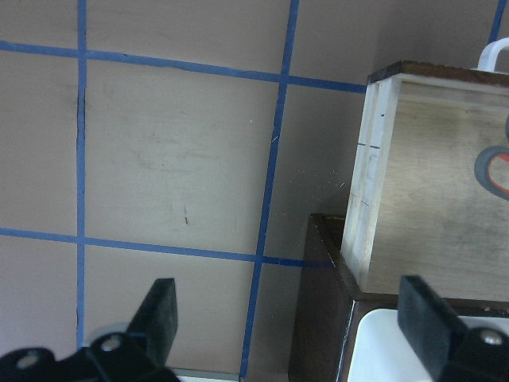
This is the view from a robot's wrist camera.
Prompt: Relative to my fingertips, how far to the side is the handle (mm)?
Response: 171 millimeters to the right

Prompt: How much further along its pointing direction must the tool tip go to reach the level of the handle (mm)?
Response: 173 millimeters

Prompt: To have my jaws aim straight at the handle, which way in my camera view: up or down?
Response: up

